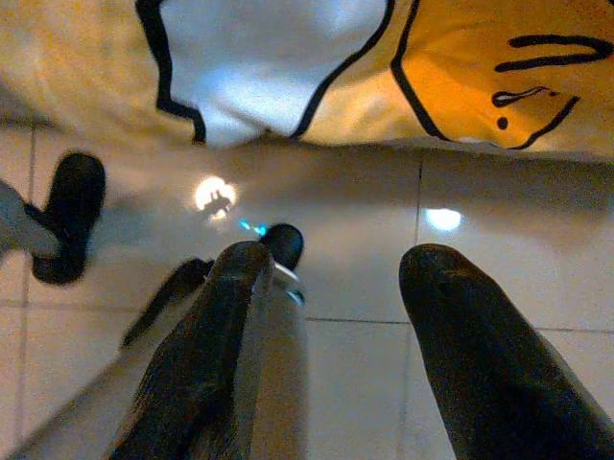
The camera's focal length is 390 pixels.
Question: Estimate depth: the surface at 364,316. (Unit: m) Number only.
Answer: 0.606

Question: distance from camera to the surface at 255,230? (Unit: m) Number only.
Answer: 0.591

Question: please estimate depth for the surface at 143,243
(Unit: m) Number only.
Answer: 0.584

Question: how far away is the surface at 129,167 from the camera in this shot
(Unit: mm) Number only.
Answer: 576

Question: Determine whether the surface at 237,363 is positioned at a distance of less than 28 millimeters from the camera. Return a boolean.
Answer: false

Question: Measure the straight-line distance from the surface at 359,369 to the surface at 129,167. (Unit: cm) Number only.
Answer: 46.3

